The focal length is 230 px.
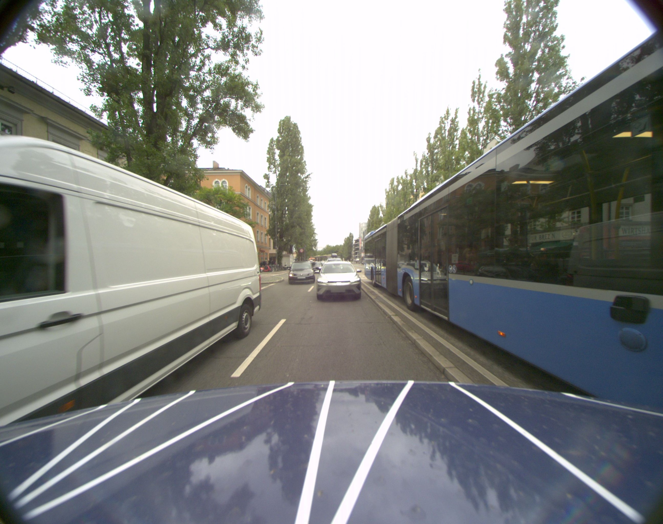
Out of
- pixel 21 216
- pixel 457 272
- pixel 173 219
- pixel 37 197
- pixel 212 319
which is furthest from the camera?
pixel 457 272

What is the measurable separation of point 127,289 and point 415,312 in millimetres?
6004

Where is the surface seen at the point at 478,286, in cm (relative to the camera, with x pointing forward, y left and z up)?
(315, -197, -29)

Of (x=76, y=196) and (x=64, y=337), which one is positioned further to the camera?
(x=76, y=196)

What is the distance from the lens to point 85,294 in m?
1.82

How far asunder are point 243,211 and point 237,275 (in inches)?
1339

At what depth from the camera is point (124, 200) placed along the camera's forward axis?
2.30 metres

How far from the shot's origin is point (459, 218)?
3.75 meters

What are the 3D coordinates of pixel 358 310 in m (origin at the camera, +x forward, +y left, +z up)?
(7.63, -0.84, -1.52)

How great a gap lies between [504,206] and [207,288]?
593cm

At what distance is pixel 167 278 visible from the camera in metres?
2.71

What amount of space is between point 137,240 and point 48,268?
2.67 ft

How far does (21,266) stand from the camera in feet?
5.64

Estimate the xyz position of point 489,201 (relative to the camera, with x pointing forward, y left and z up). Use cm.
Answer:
(301, -203, 82)

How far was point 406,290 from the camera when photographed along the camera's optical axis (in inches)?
269

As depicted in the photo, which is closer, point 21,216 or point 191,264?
point 21,216

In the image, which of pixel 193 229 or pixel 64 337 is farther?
pixel 193 229

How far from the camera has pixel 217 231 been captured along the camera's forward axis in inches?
156

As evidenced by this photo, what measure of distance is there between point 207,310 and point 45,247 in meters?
1.98

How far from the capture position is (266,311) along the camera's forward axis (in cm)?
812

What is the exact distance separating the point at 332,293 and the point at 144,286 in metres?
6.69

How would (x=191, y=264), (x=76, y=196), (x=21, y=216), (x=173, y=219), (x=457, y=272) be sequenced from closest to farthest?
(x=21, y=216) → (x=76, y=196) → (x=173, y=219) → (x=191, y=264) → (x=457, y=272)

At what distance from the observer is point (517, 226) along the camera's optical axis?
18.2 feet
